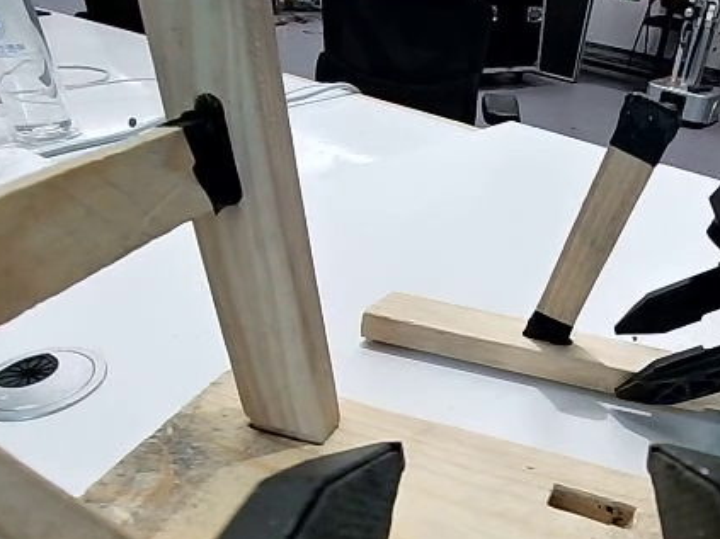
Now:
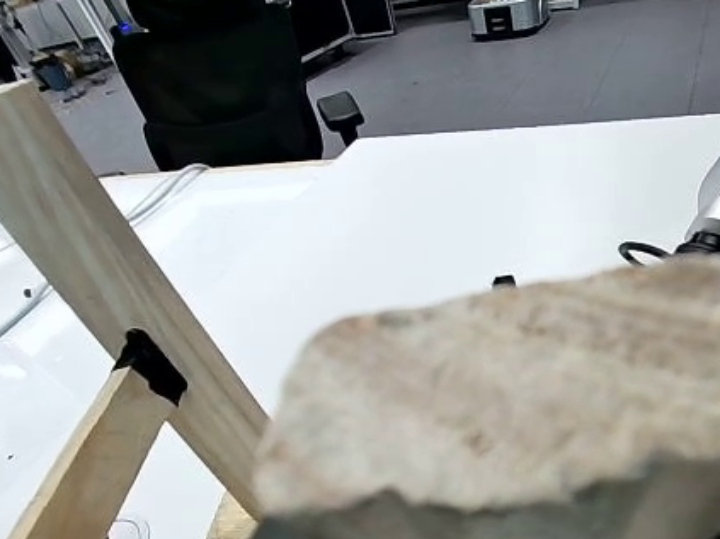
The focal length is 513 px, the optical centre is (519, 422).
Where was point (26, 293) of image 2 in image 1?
[130, 121]
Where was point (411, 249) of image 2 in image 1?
[525, 227]
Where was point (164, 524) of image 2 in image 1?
[129, 380]
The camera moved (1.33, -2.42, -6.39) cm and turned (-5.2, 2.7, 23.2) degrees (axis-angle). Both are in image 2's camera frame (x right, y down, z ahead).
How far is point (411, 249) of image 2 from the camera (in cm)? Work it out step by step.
Same point in image 1: (525, 227)
Lens distortion: small
Without the rotation = (525, 227) rotated by (5.2, -2.7, -23.2) degrees = (411, 191)
Parallax in y = 191 - 249 = -58 px
Pixels from centre = 191 - 422 = -231 px
Depth = (focal length * move down - pixels from centre * move ahead) / parallax = (513 * (-2.42) - (-231) * (-6.39)) / (-58) = (-1241.46 - 1476.09) / (-58) = -2717.55 / (-58) = 46.9 cm
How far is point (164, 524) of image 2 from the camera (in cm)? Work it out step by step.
Same point in image 1: (129, 380)
Lens distortion: small
Without the rotation = (129, 380) rotated by (5.2, -2.7, -23.2) degrees = (97, 500)
Parallax in x = 97 - 164 = -67 px
Pixels from centre = 97 - 519 = -422 px
Depth = (focal length * move right - pixels from centre * move ahead) / parallax = (513 * 1.33 - (-422) * (-6.39)) / (-67) = (682.29 - 2696.58) / (-67) = -2014.29 / (-67) = 30.1 cm
